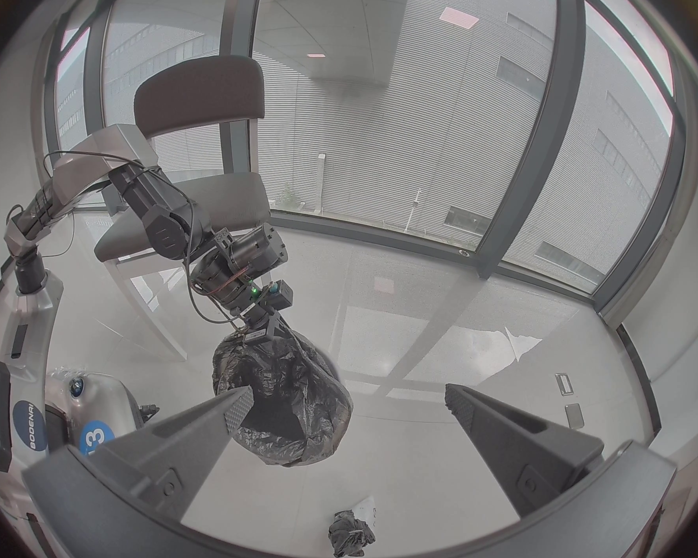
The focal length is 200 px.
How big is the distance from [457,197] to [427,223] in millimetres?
225

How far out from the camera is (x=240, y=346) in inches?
13.59

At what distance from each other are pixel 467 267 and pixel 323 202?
96.0 cm

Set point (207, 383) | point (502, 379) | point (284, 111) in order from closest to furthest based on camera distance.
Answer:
point (207, 383)
point (502, 379)
point (284, 111)

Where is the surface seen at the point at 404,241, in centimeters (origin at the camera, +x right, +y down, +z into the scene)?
(31.8, -21.5, 113.2)

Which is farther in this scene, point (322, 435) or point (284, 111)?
point (284, 111)

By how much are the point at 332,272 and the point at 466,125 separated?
971mm

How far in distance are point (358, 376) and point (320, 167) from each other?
3.292 feet

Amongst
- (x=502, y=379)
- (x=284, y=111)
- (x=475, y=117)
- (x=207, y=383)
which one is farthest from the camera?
(x=284, y=111)

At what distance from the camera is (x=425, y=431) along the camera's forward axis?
0.48 m

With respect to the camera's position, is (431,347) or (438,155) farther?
(438,155)

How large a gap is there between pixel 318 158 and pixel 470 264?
107.5cm

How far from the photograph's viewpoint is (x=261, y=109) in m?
0.48

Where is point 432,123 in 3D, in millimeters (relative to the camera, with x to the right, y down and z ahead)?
(395, -735, 788)

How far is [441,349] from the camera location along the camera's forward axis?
2.306 ft

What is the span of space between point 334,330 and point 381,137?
0.91 metres

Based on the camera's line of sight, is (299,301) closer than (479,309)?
Yes

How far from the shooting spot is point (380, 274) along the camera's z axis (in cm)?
98.1

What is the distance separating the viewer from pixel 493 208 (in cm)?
98.9

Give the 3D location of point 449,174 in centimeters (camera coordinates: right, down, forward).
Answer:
(51.9, -54.7, 93.0)

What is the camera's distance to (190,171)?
94.0cm

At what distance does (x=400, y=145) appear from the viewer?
0.88m

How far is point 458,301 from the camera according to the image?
3.016 feet
